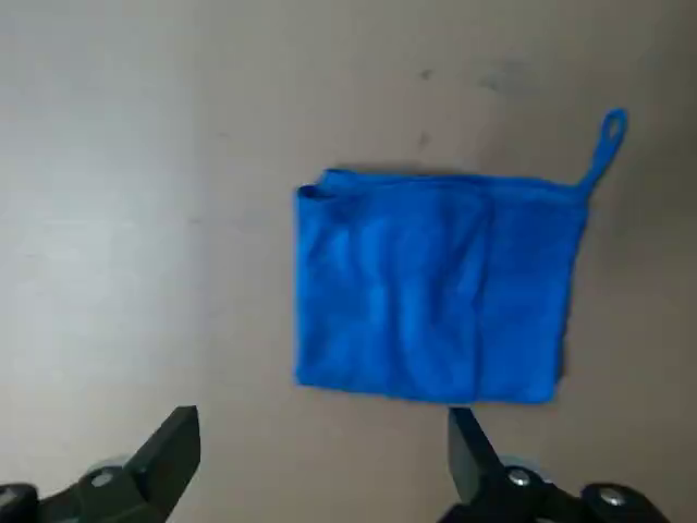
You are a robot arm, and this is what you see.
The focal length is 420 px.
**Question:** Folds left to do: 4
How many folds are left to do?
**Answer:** 4 folds

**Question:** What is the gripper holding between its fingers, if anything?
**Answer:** Nothing

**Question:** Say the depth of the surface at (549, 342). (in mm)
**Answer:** Roughly 264 millimeters.

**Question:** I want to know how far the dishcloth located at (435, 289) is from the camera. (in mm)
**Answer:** Roughly 256 millimeters.

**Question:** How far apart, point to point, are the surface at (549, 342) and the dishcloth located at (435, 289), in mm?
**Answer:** Roughly 82 millimeters.

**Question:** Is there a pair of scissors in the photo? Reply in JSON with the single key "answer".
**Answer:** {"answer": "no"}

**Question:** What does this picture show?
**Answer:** A folded blue cloth with a hanging loop lies on a plain, pale surface, with two black gripper fingers at the bottom edge of the view.

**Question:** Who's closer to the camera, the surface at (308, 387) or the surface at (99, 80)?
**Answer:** The surface at (99, 80).

